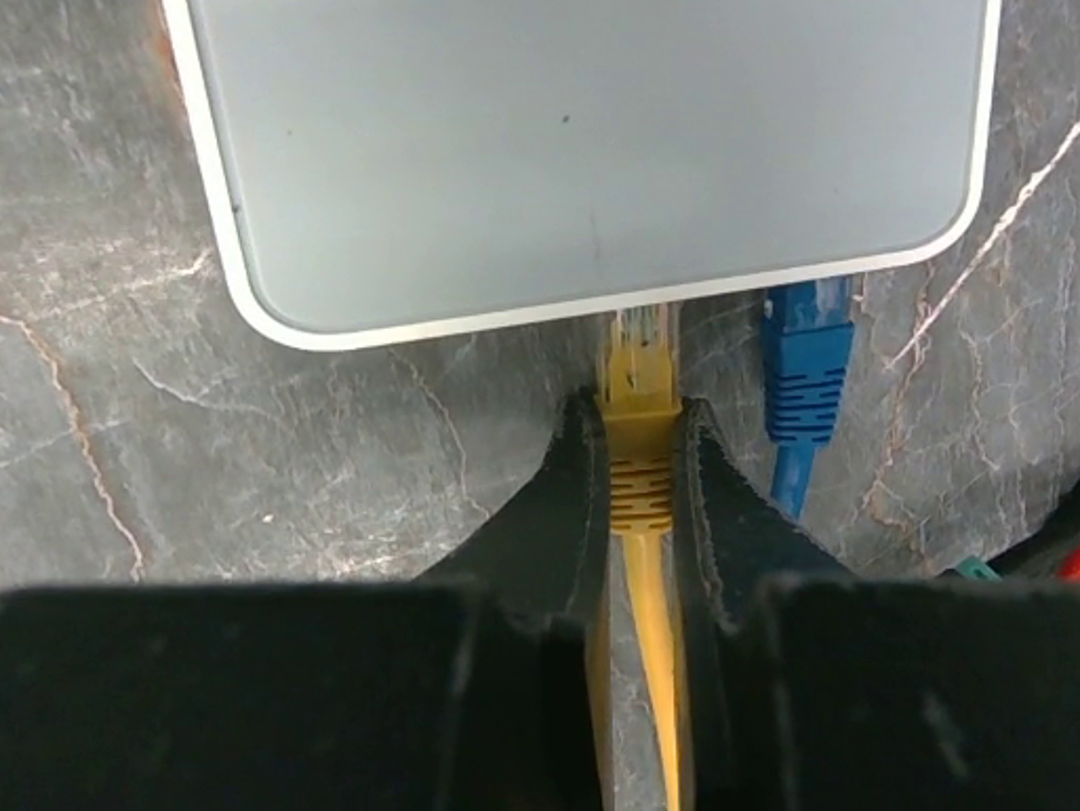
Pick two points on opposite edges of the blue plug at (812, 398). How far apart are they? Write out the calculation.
Real size: about 1.3 cm
Edges: (765, 398), (841, 398)
Size in the image = 841 - 765 = 76 px
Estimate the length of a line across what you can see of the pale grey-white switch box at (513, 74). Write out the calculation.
Real size: about 10.1 cm
Edges: (182, 74), (992, 74)
Size in the image = 992 - 182 = 810 px
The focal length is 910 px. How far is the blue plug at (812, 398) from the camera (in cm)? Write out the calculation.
Depth = focal length * real size / size in the image = 910 * 1.3 / 76 = 15.6 cm
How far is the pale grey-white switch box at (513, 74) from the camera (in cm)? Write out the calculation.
Depth = focal length * real size / size in the image = 910 * 10.1 / 810 = 11.3 cm
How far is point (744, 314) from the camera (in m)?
0.156
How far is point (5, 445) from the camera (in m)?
0.128
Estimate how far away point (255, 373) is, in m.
0.135
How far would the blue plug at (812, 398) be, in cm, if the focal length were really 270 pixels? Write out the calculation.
Depth = focal length * real size / size in the image = 270 * 1.3 / 76 = 4.6 cm
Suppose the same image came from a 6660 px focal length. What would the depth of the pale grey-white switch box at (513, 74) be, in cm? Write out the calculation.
Depth = focal length * real size / size in the image = 6660 * 10.1 / 810 = 83.0 cm
